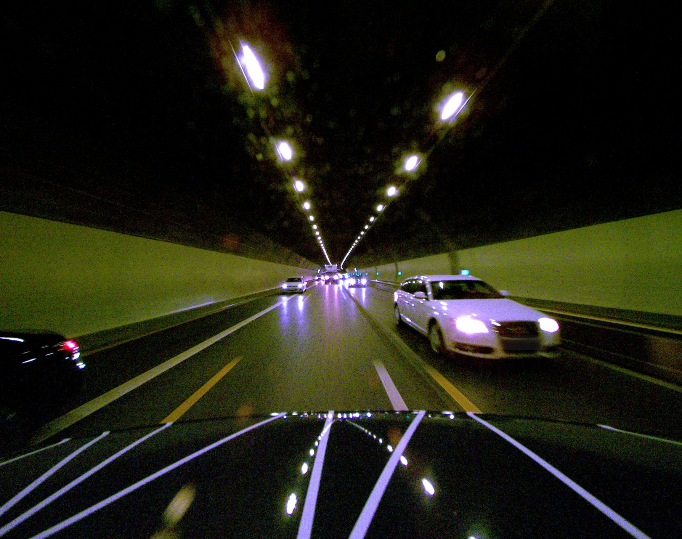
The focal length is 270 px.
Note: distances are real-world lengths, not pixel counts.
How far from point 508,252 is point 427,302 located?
11298 millimetres

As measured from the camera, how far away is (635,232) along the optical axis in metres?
8.95

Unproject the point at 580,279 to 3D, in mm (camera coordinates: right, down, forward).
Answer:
(9430, 418, 10935)

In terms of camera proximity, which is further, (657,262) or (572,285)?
(572,285)

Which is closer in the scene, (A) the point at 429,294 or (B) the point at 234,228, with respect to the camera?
(A) the point at 429,294

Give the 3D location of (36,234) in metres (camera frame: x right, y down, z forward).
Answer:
(-7.08, -0.80, 6.04)

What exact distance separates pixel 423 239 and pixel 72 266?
81.3 ft

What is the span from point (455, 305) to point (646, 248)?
737cm

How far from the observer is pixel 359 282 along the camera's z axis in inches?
1254

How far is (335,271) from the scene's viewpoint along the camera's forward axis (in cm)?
4629

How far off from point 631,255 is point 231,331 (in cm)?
1313

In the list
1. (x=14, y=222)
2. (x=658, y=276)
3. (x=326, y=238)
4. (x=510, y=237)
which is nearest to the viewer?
(x=14, y=222)

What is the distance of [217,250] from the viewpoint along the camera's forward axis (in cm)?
1543

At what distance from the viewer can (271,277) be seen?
97.7 feet

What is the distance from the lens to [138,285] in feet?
31.1

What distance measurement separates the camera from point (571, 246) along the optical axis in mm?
11293

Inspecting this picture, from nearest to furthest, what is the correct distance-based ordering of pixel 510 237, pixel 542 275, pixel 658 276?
pixel 658 276 → pixel 542 275 → pixel 510 237

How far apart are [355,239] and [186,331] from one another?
4298 centimetres

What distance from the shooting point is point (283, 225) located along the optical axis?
24.0 meters

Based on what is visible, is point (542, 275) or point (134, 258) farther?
point (542, 275)

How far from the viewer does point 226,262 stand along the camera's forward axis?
17113mm

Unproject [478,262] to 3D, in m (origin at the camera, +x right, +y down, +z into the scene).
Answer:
(9.25, -0.47, 18.55)

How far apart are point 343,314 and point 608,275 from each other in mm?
9582
